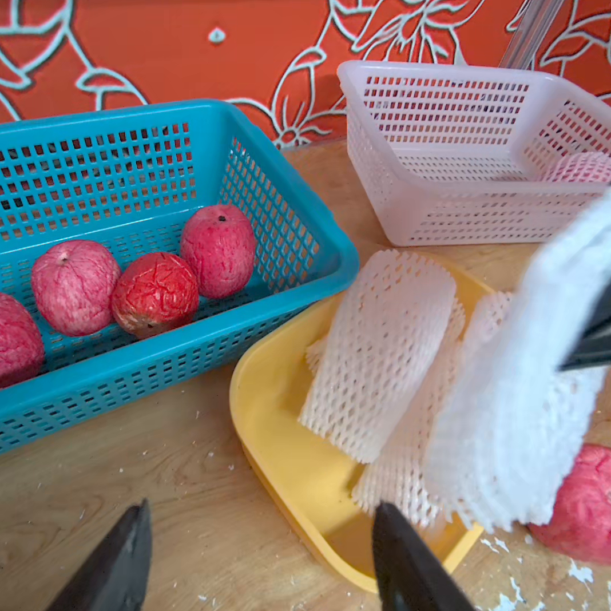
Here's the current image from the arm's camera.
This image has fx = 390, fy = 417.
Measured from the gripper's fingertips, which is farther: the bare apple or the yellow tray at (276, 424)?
The bare apple
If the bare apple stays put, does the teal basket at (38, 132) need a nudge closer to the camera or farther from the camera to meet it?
Closer
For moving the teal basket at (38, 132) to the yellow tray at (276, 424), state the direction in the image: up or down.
Down
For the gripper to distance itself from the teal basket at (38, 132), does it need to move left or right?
Right
